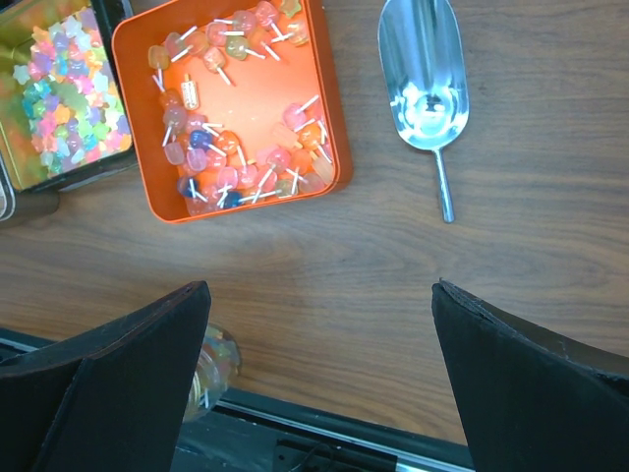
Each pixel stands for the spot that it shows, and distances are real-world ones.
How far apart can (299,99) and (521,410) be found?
1.081 ft

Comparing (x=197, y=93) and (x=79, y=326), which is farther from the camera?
(x=79, y=326)

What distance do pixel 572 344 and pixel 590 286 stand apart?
11.65 inches

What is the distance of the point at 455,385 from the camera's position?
12.2 cm

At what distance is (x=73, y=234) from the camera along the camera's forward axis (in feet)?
1.527

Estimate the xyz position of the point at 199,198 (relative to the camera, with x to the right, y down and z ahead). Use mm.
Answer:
(-126, -45, 396)

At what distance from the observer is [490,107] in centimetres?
32.0

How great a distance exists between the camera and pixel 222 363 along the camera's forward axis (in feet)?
1.296

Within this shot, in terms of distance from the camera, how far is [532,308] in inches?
13.32

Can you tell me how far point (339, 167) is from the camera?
312mm

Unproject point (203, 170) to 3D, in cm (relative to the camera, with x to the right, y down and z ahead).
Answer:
(-12.0, -7.2, 39.0)

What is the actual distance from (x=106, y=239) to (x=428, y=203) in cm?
36.7

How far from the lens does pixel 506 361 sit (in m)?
0.090

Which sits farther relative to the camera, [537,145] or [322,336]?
[322,336]

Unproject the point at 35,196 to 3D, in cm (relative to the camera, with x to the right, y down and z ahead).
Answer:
(-32.3, -5.2, 43.1)

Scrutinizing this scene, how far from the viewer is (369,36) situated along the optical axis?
33.6 centimetres

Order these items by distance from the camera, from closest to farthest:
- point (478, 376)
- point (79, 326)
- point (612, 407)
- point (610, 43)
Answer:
point (612, 407) → point (478, 376) → point (610, 43) → point (79, 326)

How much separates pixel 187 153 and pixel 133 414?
334 mm

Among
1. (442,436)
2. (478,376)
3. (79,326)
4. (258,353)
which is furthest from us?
(79,326)

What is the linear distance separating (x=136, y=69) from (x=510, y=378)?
404mm

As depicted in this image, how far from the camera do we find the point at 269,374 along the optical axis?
1.387 feet

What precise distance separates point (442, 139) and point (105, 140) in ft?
1.150

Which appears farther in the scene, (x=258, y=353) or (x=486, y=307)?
(x=258, y=353)
